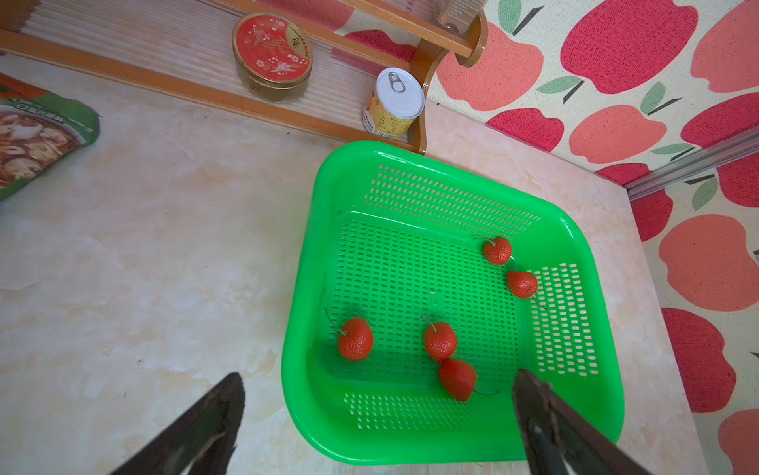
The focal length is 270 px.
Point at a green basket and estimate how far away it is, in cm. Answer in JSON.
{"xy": [393, 263], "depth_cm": 35.0}
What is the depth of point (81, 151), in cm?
27.0
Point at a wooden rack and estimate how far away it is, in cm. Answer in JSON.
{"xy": [61, 28], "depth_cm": 30.1}
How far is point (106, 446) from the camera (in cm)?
21.2
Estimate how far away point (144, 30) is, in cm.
33.6
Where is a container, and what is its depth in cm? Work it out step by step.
Location: (270, 43)
Endpoints: (235, 57), (312, 57)
Apparent size = 312 - 235 = 77 px
Actual size ≈ 9.4 cm
Distance from the camera = focal length × actual size / apparent size = 270 × 9.4 / 77 = 33.0 cm
